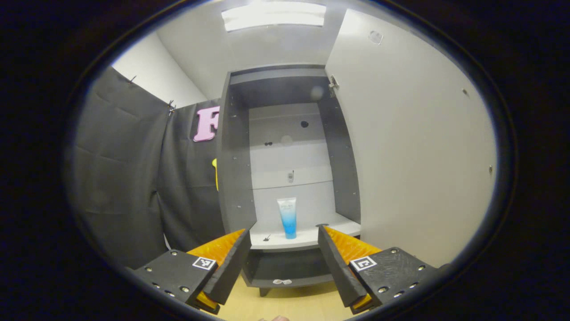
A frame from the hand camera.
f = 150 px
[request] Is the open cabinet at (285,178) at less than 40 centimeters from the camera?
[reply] nope
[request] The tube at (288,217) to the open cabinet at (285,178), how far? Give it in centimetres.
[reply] approximately 29.0 centimeters
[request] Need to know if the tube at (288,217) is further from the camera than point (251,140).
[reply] nope
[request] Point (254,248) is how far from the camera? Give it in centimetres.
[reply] approximately 31.5 centimeters
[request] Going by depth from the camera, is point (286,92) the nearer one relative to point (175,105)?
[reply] yep
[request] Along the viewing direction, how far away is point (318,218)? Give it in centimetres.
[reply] approximately 56.0 centimeters
